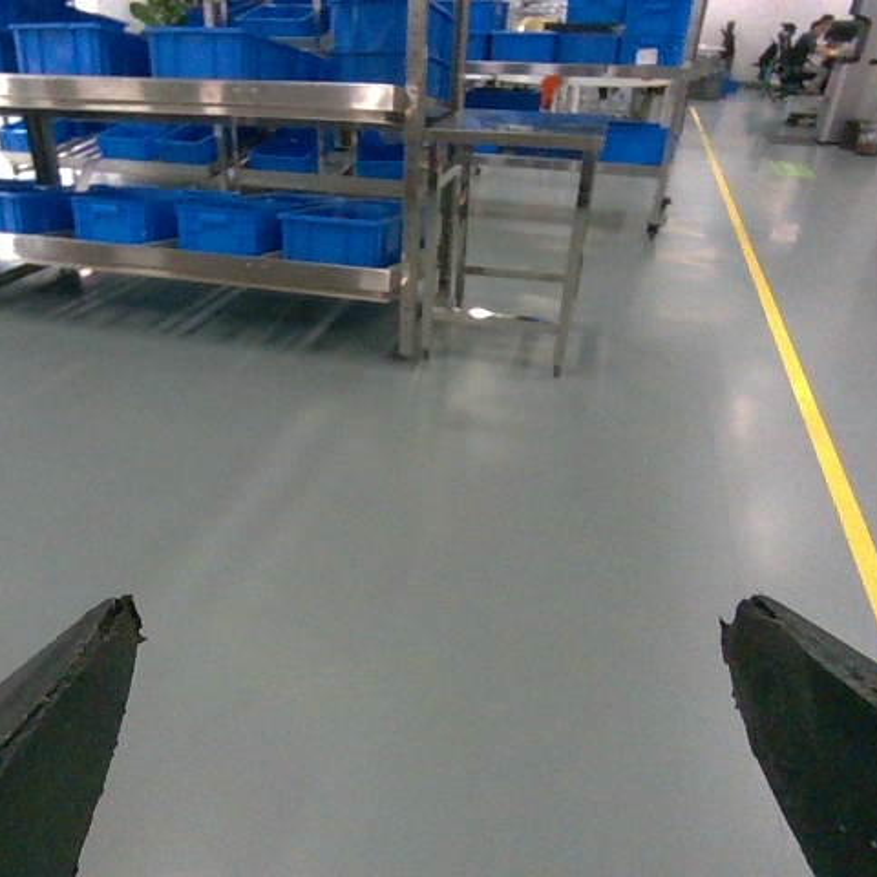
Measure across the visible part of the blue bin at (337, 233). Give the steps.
Physical size ≈ 38.7 cm
Edges: (284, 233), (401, 233)
Apparent size = 401 - 284 = 117 px
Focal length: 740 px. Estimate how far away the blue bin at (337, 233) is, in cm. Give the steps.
Depth = focal length * physical size / apparent size = 740 * 38.7 / 117 = 244.8 cm
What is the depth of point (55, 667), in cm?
8.2
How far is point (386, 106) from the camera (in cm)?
207.2
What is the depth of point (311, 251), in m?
2.400
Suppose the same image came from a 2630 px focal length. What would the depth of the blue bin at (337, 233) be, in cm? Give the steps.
Depth = focal length * physical size / apparent size = 2630 * 38.7 / 117 = 869.9 cm
